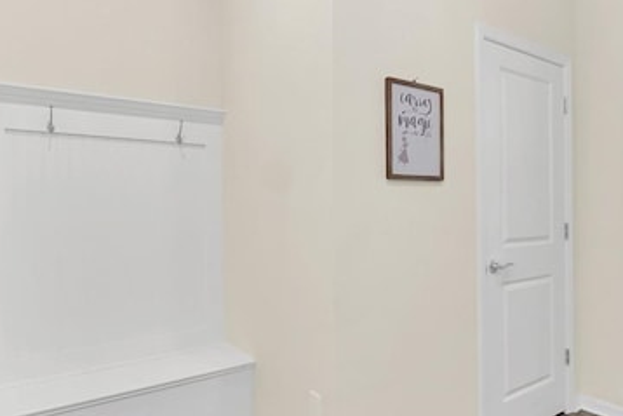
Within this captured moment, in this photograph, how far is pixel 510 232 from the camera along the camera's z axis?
2379 mm

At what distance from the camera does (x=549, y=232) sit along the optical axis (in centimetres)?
258

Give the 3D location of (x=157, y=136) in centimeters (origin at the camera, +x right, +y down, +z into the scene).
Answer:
(-77, -36, 248)

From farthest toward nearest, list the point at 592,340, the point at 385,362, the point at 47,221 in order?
the point at 592,340, the point at 47,221, the point at 385,362

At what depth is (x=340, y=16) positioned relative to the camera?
5.91 ft

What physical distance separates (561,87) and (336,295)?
1953mm

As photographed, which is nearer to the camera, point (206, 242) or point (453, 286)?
point (453, 286)

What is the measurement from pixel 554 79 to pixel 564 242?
3.14ft

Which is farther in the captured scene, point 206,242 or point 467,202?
point 206,242

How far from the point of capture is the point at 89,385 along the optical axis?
207 centimetres

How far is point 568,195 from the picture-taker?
270 cm

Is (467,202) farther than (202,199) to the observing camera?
No

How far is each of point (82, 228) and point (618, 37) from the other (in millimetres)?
3035

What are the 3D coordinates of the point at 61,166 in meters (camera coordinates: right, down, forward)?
(-1.14, -0.19, 2.28)

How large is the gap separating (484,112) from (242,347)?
171cm

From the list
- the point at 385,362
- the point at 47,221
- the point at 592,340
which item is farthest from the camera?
the point at 592,340

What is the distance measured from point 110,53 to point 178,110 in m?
0.39

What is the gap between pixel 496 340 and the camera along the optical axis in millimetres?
2271

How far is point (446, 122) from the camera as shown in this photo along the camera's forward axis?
2.09 metres

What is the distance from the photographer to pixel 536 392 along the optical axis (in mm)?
2464

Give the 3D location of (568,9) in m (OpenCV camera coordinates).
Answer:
(1.54, -1.18, 2.75)

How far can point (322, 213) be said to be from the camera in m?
1.82

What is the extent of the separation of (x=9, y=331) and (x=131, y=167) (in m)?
0.90
